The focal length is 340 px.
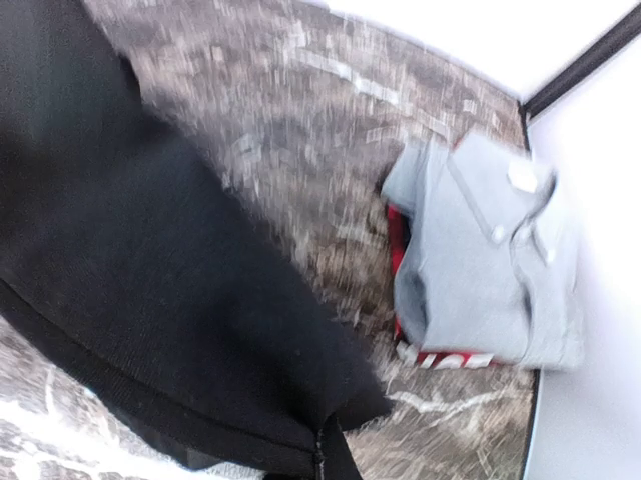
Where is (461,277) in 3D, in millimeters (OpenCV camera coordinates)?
(126, 31, 270)

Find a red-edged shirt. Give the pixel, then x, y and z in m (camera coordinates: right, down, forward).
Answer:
[399,235], at (0.084, -0.005, 0.321)

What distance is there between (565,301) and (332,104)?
350 millimetres

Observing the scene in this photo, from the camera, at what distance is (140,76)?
30.8 cm

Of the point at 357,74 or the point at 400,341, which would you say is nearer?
the point at 400,341

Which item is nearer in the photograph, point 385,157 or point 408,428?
point 408,428

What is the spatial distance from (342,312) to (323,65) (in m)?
0.286

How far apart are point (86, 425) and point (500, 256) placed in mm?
391

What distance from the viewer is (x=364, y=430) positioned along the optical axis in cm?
26.4

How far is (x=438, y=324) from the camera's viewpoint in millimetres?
232

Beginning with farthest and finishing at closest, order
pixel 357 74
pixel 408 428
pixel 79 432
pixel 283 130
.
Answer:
1. pixel 357 74
2. pixel 283 130
3. pixel 408 428
4. pixel 79 432

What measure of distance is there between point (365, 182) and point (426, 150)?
70 mm

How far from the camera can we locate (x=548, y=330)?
274 mm

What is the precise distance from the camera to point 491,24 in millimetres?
408

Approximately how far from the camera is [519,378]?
322mm

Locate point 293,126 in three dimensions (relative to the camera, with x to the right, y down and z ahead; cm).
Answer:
(-1.8, -11.7, 33.7)

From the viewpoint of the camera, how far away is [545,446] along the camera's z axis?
327 millimetres

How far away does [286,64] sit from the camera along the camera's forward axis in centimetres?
36.2
